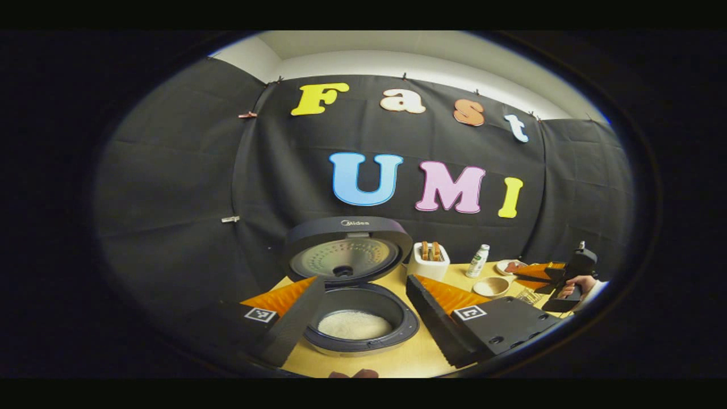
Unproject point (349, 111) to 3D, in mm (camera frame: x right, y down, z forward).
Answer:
(-69, -516, 760)

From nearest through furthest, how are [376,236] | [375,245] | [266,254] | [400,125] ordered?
1. [376,236]
2. [375,245]
3. [400,125]
4. [266,254]

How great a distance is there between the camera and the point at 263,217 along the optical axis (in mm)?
870

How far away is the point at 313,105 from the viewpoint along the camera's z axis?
742 millimetres

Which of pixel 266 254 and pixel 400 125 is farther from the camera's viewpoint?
pixel 266 254

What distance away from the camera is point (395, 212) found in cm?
87.1

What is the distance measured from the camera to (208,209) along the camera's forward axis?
657 millimetres

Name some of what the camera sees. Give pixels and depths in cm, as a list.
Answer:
- rice cooker (354, 318): 39.9 cm
- white toaster (428, 264): 58.3 cm
- small bottle (478, 259): 63.0 cm

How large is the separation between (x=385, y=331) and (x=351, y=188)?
0.679 metres

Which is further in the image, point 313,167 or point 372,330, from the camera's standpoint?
point 313,167

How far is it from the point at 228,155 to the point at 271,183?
0.313 m

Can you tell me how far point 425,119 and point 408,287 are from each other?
2.928 ft

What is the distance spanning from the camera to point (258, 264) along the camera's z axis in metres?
0.926

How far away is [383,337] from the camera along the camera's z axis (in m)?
0.238

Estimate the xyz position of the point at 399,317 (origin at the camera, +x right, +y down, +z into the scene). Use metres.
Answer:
(0.082, 0.284, 0.329)

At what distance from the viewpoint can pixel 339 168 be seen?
2.692 ft

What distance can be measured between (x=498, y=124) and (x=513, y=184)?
404mm

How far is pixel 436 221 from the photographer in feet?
2.818
